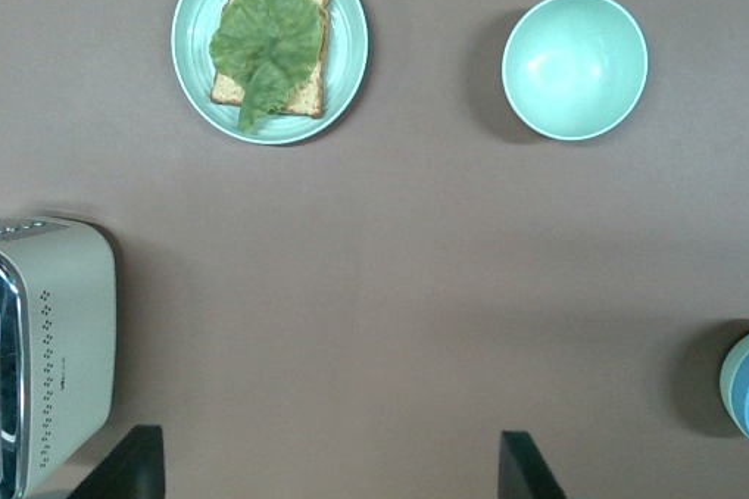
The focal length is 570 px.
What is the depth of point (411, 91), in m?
0.596
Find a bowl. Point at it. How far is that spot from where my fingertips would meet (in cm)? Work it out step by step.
Where the fingertips would meet: pixel (332, 461), depth ≈ 16.4 cm
Bowl: pixel (574, 66), depth ≈ 57.5 cm
Ahead = object depth − fingertip depth = 57.5 − 16.4 = 41.1 cm
Right of the fingertips ≈ 21.9 cm
Down from the fingertips ≈ -24.4 cm
Distance = √(ahead² + right² + down²) = √(41.1² + 21.9² + (-24.4)²) = 52.6 cm
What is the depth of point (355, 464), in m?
0.660
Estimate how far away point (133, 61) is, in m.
0.604
